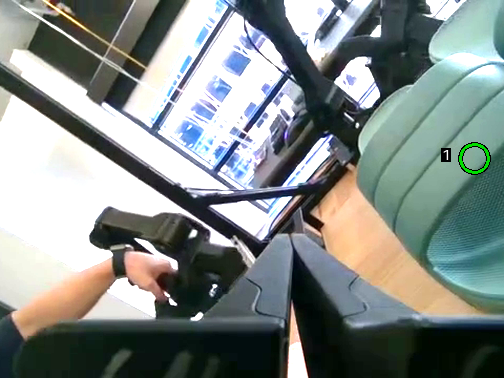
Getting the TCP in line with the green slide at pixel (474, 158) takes 9 centimeters to the right and 2 centimeters up.
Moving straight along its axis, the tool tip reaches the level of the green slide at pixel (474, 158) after 5 centimeters.
